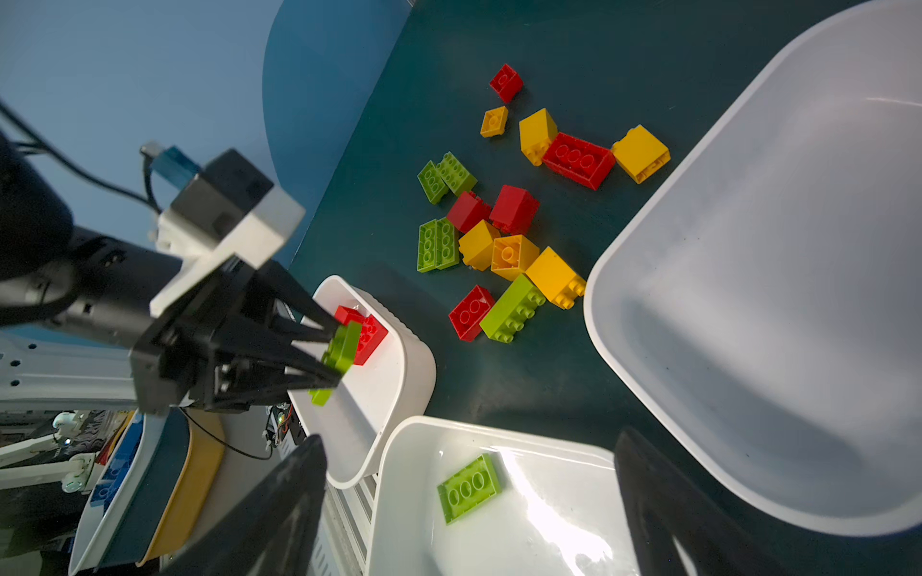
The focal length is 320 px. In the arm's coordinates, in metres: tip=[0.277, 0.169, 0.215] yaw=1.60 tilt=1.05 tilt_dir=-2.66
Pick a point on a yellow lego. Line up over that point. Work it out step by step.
Yellow lego: at (641, 154)
Going straight down, the gripper lands at: (623, 431)
Error right in the image ≈ 0.059 m
Error up in the image ≈ 0.203 m
Image right, in the arm's axes = (cos(yaw), sin(yaw)) = (cos(1.60), sin(1.60)) = (-0.029, 1.000)
Image up, in the arm's axes = (-sin(yaw), cos(yaw)) = (-1.000, -0.029)
Move = error right · image right + error up · image up = 0.059 · (-0.029, 1.000) + 0.203 · (-1.000, -0.029) = (-0.205, 0.053) m
Goal = tip + move = (0.277, 0.169) + (-0.205, 0.053) = (0.072, 0.222) m
Length of the move = √((-0.205)² + 0.053²) = 0.212 m
Lined up already (within 0.02 m)? 0.212 ≥ 0.02, so no
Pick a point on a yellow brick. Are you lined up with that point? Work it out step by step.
Yellow brick: at (536, 128)
Going straight down, the gripper lands at: (623, 431)
Error right in the image ≈ -0.026 m
Error up in the image ≈ 0.274 m
Image right, in the arm's axes = (cos(yaw), sin(yaw)) = (cos(1.60), sin(1.60)) = (-0.029, 1.000)
Image up, in the arm's axes = (-sin(yaw), cos(yaw)) = (-1.000, -0.029)
Move = error right · image right + error up · image up = -0.026 · (-0.029, 1.000) + 0.274 · (-1.000, -0.029) = (-0.273, -0.034) m
Goal = tip + move = (0.277, 0.169) + (-0.273, -0.034) = (0.004, 0.135) m
Length of the move = √((-0.273)² + (-0.034)²) = 0.275 m
Lined up (within 0.02 m)? 0.275 ≥ 0.02, so no
